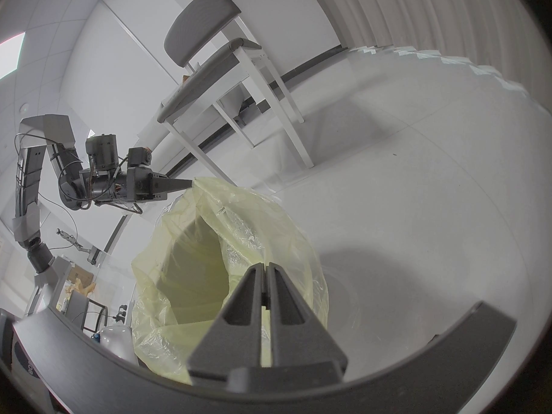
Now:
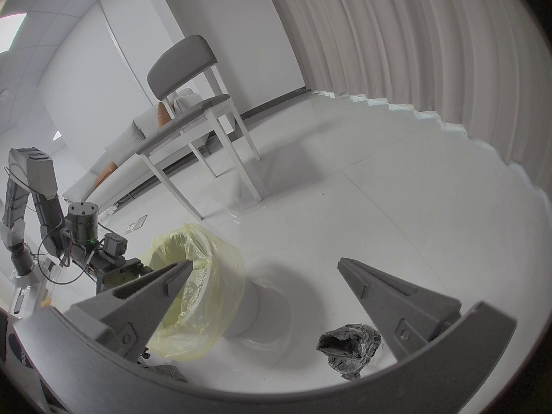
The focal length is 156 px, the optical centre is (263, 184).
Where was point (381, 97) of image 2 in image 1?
[431, 48]
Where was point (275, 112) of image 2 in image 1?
[311, 74]
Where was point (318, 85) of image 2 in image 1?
[356, 41]
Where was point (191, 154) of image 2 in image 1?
[226, 126]
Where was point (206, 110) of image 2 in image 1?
[236, 50]
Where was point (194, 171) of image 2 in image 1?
[230, 144]
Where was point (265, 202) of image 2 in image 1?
[319, 168]
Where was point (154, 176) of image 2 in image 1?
[187, 154]
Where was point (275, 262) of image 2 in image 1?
[342, 245]
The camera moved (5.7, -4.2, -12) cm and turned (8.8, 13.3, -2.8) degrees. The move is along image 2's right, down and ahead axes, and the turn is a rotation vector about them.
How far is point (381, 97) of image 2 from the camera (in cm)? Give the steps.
Match in image 1: (431, 48)
Lens distortion: too large to triangulate
Depth ~ 89.3 cm
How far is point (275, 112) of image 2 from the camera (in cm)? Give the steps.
Match in image 1: (311, 74)
Lens distortion: too large to triangulate
Depth ~ 173.1 cm
